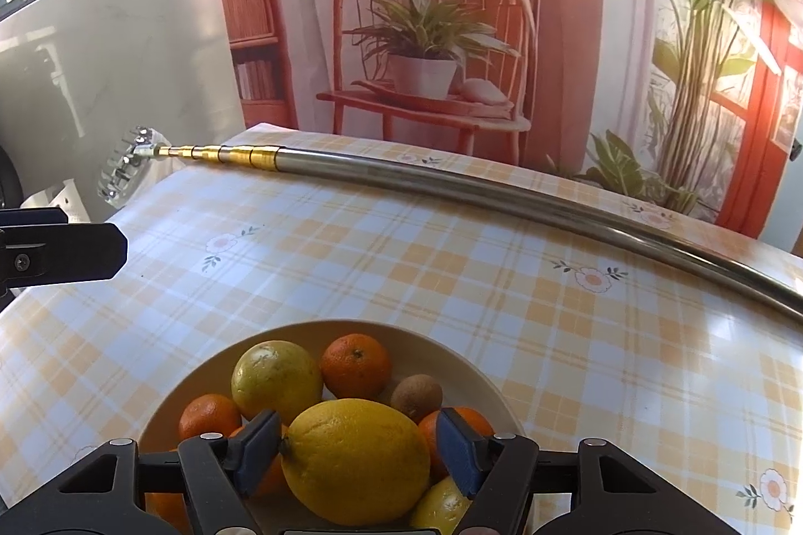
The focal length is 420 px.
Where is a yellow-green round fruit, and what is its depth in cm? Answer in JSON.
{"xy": [354, 458], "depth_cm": 11.7}
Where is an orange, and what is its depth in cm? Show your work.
Pixel: (354, 366)
Edge pixels: (320, 366), (391, 366)
Span in the image = 391 - 320 = 71 px
Actual span ≈ 3.7 cm
Distance from the camera = focal length · actual span / span in the image = 420 · 3.7 / 71 = 21.9 cm
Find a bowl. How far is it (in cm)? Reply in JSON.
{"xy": [412, 353], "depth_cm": 22.7}
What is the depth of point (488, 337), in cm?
25.8
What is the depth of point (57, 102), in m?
0.930
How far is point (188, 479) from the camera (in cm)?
7.3
